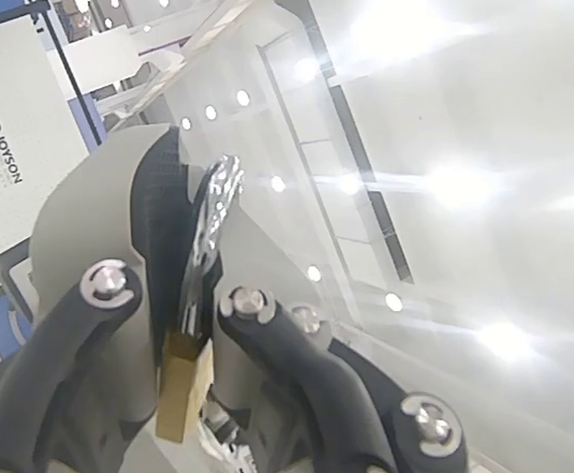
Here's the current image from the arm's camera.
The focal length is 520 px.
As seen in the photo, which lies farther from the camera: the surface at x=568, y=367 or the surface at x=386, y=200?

the surface at x=386, y=200

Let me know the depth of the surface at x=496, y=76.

491 centimeters

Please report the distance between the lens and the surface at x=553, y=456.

593 centimeters

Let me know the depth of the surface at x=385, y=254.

668 centimeters

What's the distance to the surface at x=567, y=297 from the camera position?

523 centimeters

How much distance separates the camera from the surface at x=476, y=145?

531 centimeters

